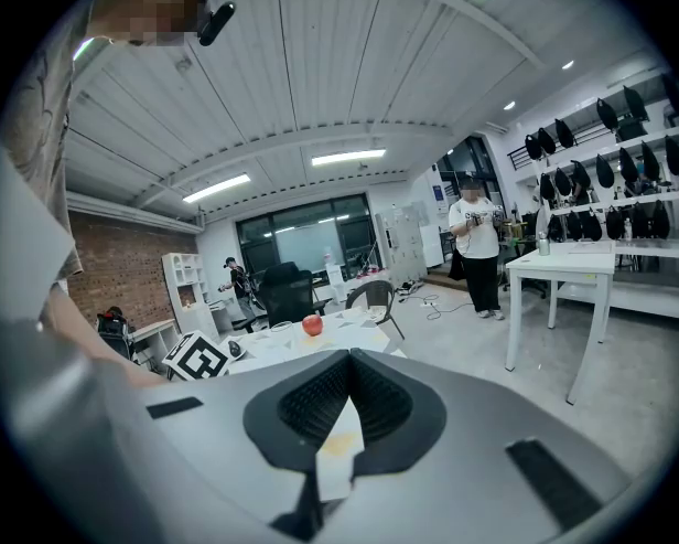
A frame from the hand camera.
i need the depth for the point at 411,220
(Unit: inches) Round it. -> 143 in
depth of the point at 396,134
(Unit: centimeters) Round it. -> 206 cm
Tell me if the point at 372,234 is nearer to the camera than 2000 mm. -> no
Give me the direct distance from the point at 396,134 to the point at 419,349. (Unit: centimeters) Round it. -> 299 cm
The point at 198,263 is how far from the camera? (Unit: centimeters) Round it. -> 334 cm
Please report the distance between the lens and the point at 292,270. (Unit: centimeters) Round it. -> 149 cm
